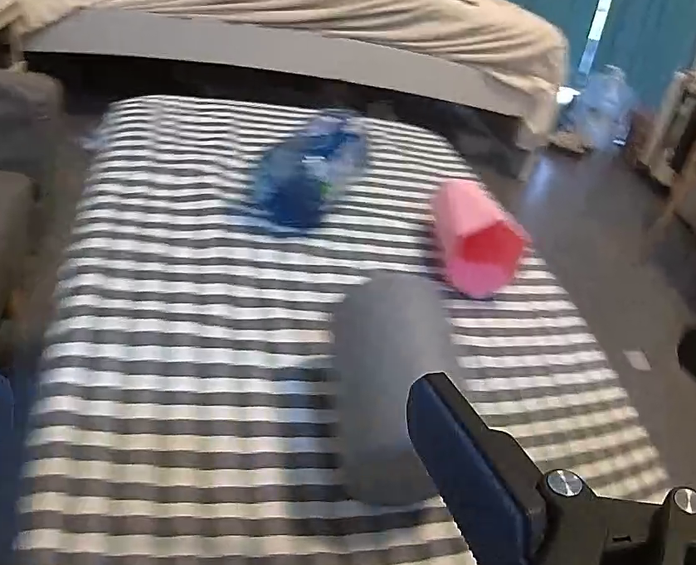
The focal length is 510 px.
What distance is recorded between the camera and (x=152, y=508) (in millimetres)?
203

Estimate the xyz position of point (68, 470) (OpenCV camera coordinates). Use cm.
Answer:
(-12.3, 9.1, 19.9)

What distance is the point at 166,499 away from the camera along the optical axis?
0.684 ft

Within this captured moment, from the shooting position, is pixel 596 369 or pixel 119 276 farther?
pixel 596 369

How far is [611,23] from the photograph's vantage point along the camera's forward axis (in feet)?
10.045

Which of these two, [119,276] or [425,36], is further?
[425,36]

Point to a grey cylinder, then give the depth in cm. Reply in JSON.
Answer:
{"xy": [382, 397], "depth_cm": 22.0}

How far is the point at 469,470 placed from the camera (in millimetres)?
91

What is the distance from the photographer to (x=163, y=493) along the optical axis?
0.211 meters

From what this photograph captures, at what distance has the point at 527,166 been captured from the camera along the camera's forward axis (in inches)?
73.55

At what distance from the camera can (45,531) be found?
0.174 metres

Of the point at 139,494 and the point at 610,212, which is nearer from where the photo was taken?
the point at 139,494

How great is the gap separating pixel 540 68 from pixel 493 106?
0.758ft

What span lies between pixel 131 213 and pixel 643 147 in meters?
2.892

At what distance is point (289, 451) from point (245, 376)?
0.052m

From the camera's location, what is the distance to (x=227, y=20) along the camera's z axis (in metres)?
1.293

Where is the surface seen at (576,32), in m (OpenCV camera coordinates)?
(1.795, -1.710, 3.171)

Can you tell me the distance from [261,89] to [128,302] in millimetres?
1652
